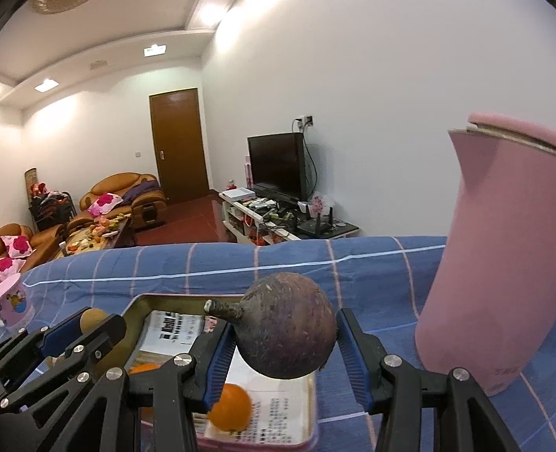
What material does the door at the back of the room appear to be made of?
Wood
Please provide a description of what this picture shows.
A black gripper is positioned by a dark round fruit above an open container holding orange fruit on a blue striped cloth, with a living area containing brown seating, a television and a door in the background.
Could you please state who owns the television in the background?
The photo cannot show that.
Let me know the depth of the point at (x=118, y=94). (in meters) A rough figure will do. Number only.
3.1
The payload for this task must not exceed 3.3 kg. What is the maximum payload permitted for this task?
3.3 kg
